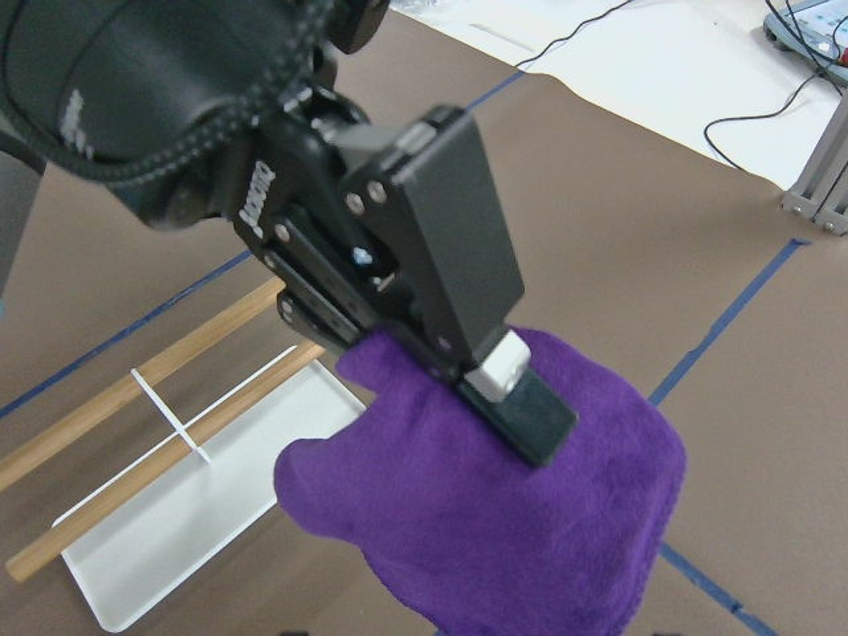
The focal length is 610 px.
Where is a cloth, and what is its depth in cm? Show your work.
Pixel: (496, 546)
Opposite edges: (373, 405), (647, 578)
Size in the image = √((647 - 373)² + (578 - 405)²) = 324 px
Real size ≈ 9.6 cm
Distance from the camera = focal length · real size / size in the image = 610 · 9.6 / 324 = 18.1 cm
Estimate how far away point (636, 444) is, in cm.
17.6
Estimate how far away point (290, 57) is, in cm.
14.1
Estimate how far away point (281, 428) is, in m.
0.514
